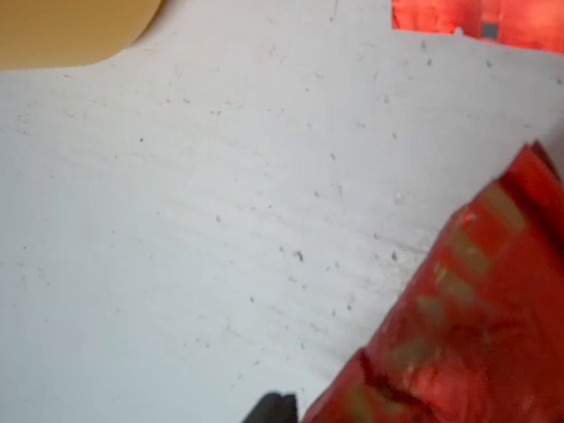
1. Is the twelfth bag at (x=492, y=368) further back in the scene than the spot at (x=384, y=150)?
No
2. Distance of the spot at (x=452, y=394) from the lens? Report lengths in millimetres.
78 mm
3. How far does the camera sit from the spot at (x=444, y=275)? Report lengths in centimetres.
9 cm
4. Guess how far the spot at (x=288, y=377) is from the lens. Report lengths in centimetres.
15 cm
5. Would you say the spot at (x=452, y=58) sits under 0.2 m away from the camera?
Yes
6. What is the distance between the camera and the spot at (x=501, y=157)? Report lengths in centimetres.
10 cm
